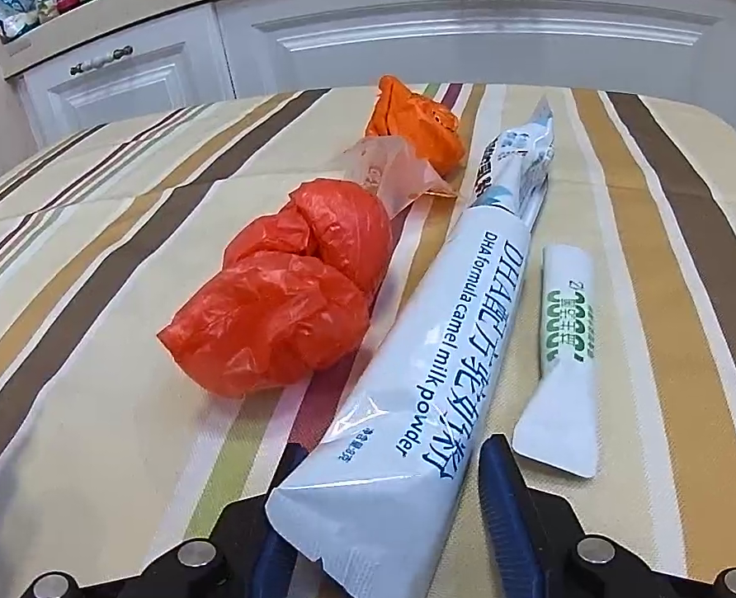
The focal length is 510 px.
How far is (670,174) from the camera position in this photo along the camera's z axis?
9.65 inches

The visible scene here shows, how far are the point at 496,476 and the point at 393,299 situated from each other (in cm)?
9.4

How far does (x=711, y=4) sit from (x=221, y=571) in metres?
0.82

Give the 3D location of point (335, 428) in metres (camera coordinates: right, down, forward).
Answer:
(-0.008, 0.030, 0.114)

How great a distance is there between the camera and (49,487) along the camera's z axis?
0.449 ft

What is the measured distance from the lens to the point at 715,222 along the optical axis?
0.20 m

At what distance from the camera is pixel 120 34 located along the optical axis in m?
0.63

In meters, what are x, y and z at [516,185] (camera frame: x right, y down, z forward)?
(0.057, -0.045, 0.187)

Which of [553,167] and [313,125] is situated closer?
[553,167]

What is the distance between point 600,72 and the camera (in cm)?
60.9

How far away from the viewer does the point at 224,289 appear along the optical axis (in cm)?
12.9

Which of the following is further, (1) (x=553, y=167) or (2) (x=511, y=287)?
(1) (x=553, y=167)

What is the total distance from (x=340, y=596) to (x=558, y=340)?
0.302 ft

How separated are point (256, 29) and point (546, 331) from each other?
0.67 metres

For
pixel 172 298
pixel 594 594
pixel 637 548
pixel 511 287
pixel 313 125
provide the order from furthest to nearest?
pixel 313 125 > pixel 172 298 > pixel 511 287 > pixel 637 548 > pixel 594 594

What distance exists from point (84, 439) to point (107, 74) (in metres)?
0.74

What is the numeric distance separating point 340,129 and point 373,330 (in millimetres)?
227

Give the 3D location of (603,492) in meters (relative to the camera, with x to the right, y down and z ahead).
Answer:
(0.060, 0.049, 0.112)

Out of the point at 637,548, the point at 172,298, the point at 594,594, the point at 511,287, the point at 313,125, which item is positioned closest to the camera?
the point at 594,594

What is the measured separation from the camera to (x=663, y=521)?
10.1cm

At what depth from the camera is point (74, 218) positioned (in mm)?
316

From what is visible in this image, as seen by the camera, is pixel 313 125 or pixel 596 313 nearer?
pixel 596 313

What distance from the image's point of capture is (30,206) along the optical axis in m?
0.37
